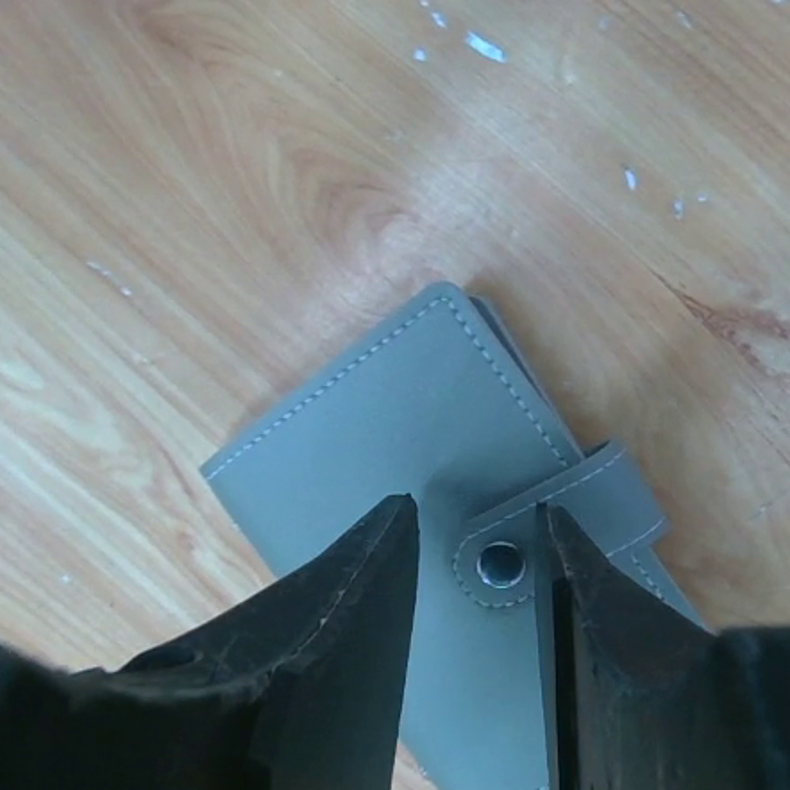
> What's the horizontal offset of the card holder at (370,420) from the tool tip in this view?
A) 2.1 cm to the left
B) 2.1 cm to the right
A
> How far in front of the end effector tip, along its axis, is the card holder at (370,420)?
2.0 cm
